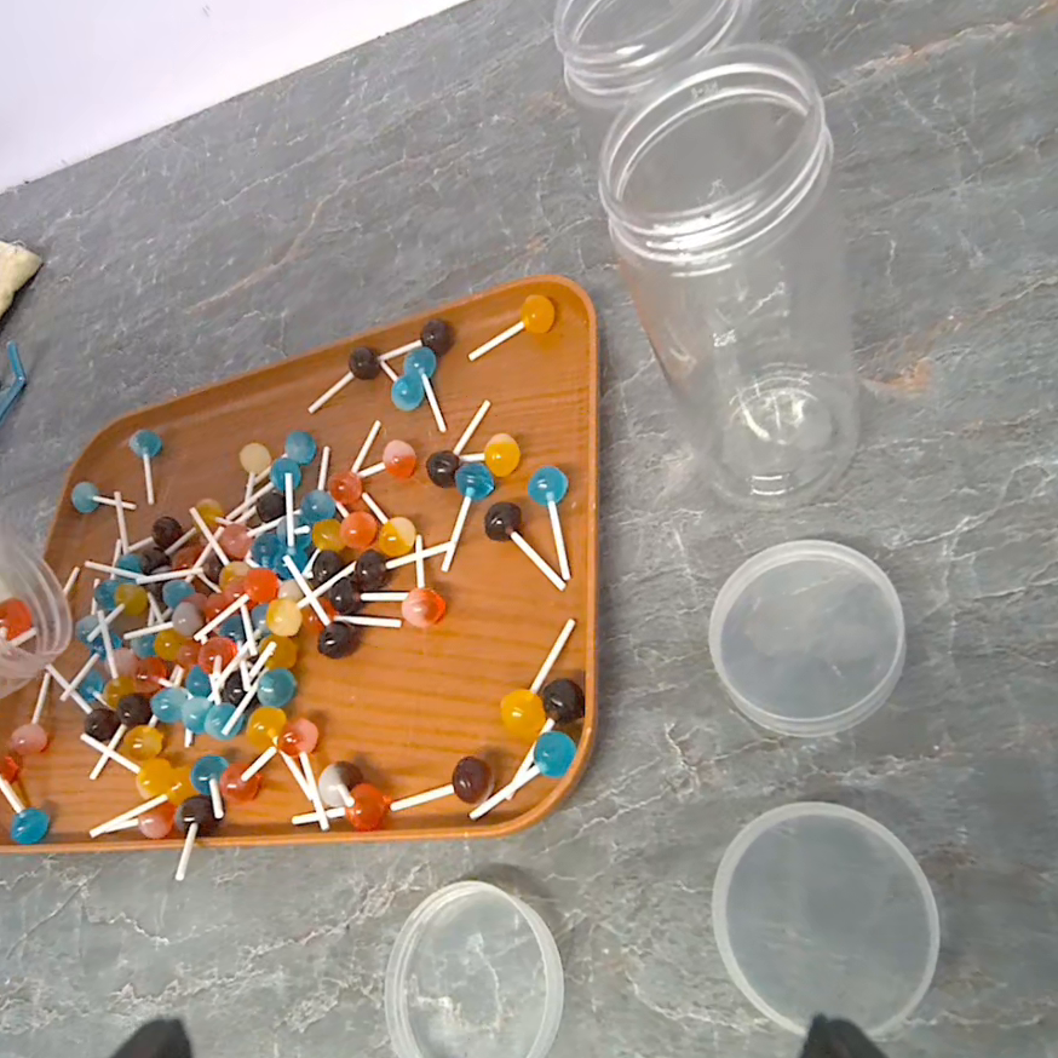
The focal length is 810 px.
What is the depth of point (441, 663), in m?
0.305
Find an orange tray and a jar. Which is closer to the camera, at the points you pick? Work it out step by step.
Orange tray: pixel (397, 703), depth: about 30.6 cm
Jar: pixel (728, 224), depth: about 18.2 cm
Compare the depths: 18.2 < 30.6
Closer to the camera: jar
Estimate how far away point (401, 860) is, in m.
0.284
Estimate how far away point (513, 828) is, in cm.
25.3
